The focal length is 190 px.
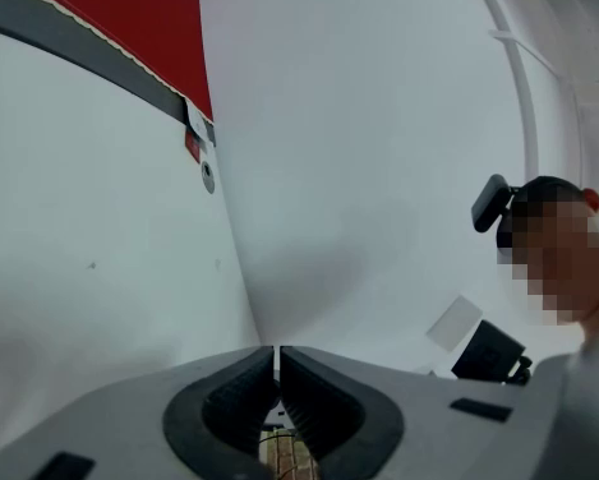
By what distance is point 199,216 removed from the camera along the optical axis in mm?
282

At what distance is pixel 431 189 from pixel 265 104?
54.8 centimetres

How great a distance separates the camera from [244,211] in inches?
19.27

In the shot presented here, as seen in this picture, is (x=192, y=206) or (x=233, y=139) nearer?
(x=192, y=206)

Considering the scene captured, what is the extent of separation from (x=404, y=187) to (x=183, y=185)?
0.569 m

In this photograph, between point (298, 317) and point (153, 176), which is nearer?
point (153, 176)

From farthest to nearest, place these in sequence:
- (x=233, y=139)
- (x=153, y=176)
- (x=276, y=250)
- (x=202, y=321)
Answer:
(x=276, y=250), (x=233, y=139), (x=202, y=321), (x=153, y=176)

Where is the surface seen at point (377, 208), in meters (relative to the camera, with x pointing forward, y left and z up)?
(0.545, -0.225, 0.091)

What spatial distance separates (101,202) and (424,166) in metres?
0.715

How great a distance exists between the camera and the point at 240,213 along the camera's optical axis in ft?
1.605

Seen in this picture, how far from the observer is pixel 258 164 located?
1.526ft

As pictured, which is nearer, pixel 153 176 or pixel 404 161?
pixel 153 176

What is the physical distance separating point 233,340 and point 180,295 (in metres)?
0.202

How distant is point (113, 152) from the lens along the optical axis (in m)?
0.106

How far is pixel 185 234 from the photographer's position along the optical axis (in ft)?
0.746

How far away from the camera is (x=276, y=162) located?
18.60 inches

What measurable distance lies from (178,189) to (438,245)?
30.20 inches

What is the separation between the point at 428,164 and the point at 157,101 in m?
0.681

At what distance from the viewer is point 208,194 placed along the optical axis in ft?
1.097

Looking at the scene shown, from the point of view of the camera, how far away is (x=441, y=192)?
56.7cm

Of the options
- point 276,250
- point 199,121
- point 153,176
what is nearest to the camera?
point 153,176

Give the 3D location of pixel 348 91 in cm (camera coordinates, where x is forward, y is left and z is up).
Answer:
(44.9, -13.9, 39.9)

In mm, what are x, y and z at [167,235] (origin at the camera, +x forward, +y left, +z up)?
(184, 145, 6)
